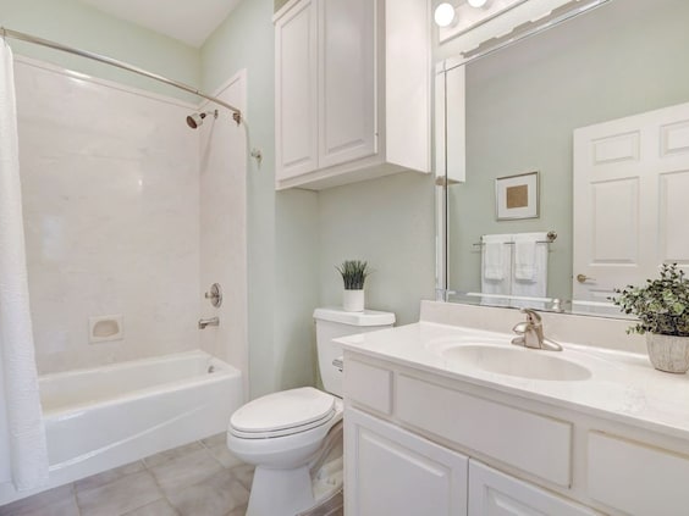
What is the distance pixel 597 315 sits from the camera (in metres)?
1.05

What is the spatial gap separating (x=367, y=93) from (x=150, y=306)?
2050 millimetres

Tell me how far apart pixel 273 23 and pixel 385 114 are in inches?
42.1

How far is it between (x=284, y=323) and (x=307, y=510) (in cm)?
85

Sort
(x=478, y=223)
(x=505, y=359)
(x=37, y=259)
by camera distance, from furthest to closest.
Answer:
(x=37, y=259) → (x=478, y=223) → (x=505, y=359)

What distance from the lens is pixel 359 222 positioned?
5.88 feet

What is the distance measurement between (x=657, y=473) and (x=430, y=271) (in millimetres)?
970

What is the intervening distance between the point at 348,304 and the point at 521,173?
2.98 ft

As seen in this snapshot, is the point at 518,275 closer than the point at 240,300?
Yes

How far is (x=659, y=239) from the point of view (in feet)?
3.13

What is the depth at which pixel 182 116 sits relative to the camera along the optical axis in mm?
2599

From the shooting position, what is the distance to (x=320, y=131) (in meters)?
1.54

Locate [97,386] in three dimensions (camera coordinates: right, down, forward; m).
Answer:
(-1.50, 0.78, 2.17)

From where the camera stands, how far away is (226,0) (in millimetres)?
2169

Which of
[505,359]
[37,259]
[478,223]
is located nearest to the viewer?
[505,359]

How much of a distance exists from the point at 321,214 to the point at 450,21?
1.10 metres

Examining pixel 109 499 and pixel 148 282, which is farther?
pixel 148 282

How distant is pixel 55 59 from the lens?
213cm

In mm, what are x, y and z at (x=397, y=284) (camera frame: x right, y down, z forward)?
(246, 123, 1611)

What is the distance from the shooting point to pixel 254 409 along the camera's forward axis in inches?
57.4

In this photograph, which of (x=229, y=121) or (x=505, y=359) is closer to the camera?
(x=505, y=359)

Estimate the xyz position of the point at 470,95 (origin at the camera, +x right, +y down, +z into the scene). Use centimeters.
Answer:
(50, -64, 138)

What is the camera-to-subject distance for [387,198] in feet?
5.39
